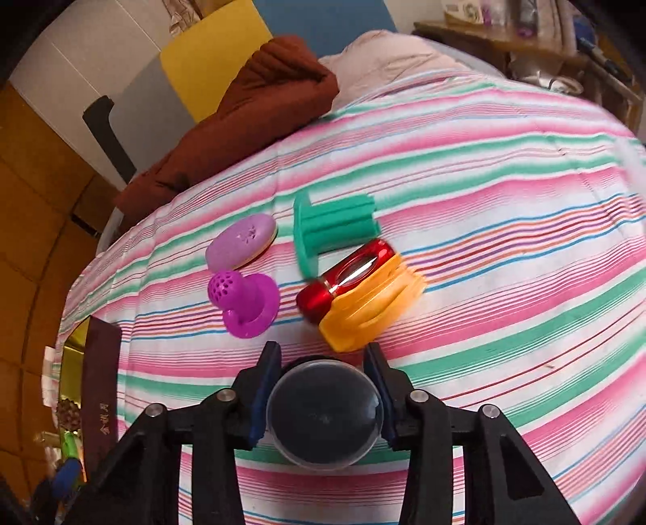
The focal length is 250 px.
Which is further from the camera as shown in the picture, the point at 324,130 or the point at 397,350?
the point at 324,130

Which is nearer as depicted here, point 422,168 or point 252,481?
point 252,481

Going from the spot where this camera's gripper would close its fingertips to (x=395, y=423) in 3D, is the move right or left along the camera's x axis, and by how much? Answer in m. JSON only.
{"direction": "right", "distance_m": 0.023}

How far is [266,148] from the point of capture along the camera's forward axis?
29.5cm

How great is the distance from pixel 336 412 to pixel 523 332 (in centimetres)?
12.3

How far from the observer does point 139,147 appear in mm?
687

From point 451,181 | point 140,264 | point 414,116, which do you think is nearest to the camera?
point 451,181

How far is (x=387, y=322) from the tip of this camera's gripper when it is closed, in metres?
0.041

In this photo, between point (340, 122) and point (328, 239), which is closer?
point (328, 239)

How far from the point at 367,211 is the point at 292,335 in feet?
0.323

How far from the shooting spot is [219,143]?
28.4cm

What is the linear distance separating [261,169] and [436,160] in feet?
0.658

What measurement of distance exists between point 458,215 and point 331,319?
123 mm

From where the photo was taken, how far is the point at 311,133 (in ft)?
0.900

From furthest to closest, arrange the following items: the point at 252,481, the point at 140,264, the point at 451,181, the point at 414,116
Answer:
the point at 140,264 → the point at 414,116 → the point at 451,181 → the point at 252,481

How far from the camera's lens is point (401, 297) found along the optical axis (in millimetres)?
145

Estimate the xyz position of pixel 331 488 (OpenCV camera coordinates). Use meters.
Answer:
(0.006, 0.124, 0.111)

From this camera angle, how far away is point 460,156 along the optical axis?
0.183 meters

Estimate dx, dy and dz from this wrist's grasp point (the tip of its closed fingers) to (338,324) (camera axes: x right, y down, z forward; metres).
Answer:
(0.009, -0.012, 0.013)

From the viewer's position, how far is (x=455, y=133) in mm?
196

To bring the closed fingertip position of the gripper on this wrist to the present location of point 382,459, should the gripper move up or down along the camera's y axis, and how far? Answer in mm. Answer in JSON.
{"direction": "down", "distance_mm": 64}

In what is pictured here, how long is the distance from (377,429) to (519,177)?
22.4 centimetres

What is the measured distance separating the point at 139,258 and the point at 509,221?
1.540ft

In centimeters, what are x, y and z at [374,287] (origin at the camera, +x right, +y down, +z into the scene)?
(3.2, 0.3, 14.9)

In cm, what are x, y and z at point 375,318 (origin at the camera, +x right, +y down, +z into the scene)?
(3.1, 2.0, 13.8)

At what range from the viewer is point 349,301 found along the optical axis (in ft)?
0.472

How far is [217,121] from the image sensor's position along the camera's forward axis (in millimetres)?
287
